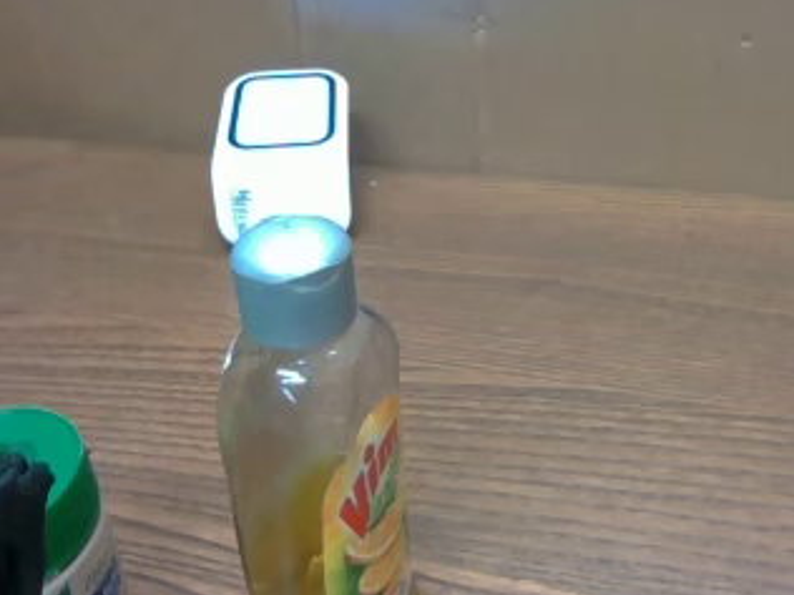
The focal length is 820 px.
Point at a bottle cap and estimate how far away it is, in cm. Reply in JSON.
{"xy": [292, 252], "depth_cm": 20.6}
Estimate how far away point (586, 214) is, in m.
0.590
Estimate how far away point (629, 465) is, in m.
0.360
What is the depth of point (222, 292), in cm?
50.1
